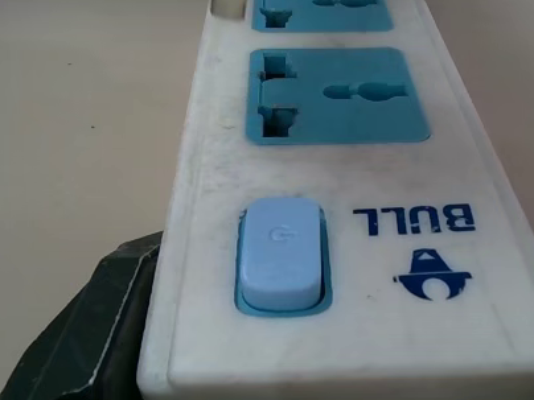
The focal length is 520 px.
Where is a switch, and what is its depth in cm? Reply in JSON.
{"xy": [280, 263], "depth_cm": 6.6}
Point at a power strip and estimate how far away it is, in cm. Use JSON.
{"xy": [365, 317], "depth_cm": 6.4}
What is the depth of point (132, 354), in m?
0.062
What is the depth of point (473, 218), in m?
0.073
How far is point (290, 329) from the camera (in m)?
0.063
